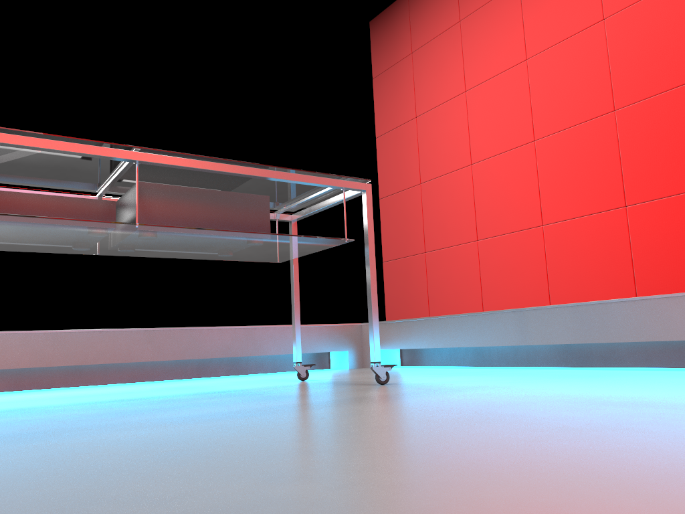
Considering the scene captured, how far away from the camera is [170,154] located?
166 centimetres

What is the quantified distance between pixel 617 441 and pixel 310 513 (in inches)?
17.9

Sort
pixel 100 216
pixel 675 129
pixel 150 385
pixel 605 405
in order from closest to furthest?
pixel 605 405
pixel 100 216
pixel 150 385
pixel 675 129

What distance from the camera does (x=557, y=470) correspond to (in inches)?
23.6

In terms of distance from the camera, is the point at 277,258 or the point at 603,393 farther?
the point at 277,258

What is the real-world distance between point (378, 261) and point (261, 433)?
364 centimetres

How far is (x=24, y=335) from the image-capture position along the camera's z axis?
247 cm

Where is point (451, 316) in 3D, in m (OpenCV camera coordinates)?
(0.51, 0.28, 2.80)

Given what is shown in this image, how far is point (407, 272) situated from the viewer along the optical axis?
433 centimetres

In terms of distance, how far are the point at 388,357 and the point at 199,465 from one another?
270cm

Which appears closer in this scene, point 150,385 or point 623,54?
point 150,385

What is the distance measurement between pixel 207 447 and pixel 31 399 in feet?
4.86

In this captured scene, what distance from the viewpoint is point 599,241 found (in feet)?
10.0

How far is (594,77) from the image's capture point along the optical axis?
10.3 ft

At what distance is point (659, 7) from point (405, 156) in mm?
1938

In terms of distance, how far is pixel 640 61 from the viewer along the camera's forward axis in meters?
2.92

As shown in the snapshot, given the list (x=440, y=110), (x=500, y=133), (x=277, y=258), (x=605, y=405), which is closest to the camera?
(x=605, y=405)

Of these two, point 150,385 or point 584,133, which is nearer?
point 150,385

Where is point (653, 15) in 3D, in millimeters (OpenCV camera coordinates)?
(1505, -1168, 2873)

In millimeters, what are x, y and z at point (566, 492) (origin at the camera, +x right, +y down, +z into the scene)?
(194, 204, 515)

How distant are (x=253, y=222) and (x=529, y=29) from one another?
7.96 ft

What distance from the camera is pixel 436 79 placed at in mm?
4160

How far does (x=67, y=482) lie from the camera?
0.65 metres
